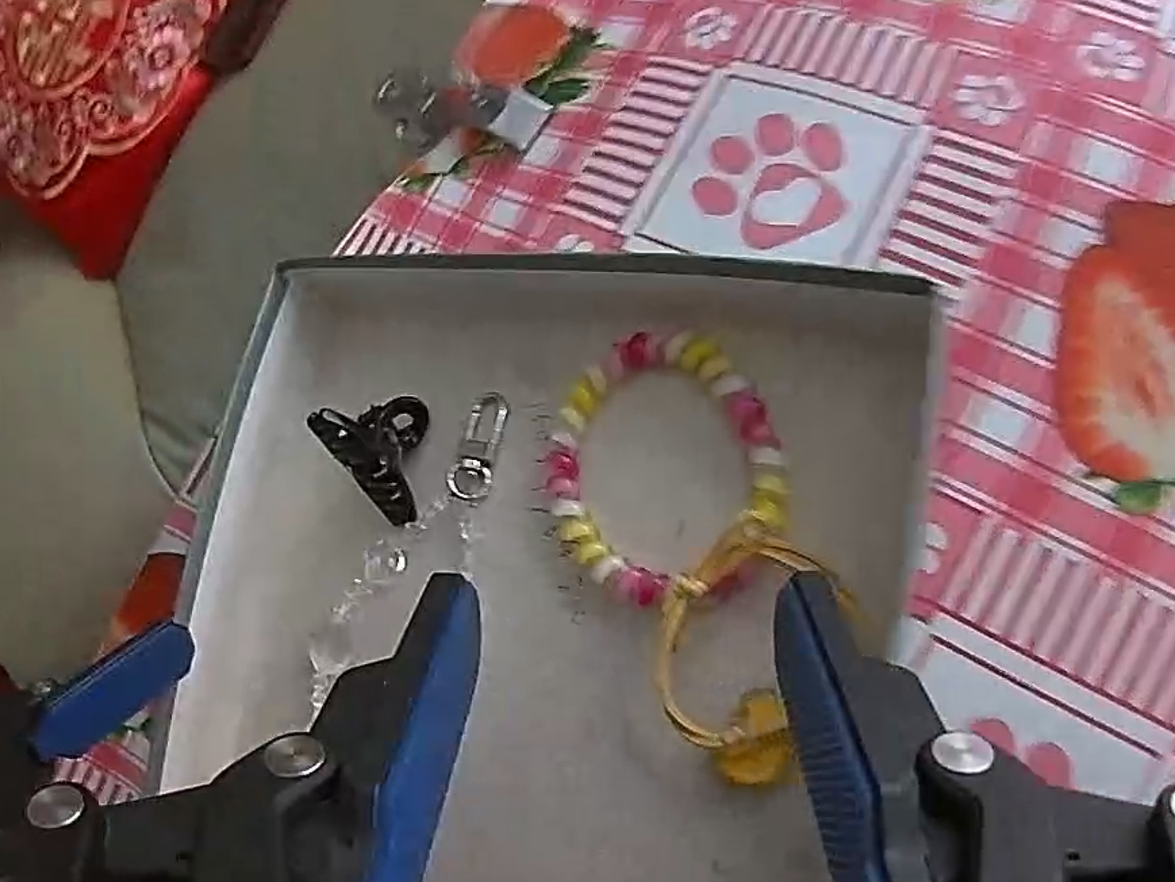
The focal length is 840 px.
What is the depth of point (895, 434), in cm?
18.9
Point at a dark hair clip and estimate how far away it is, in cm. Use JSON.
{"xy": [371, 444], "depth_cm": 23.7}
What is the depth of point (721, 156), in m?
0.244
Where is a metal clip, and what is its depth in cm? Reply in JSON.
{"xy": [483, 432], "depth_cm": 24.2}
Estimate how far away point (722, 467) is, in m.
0.207
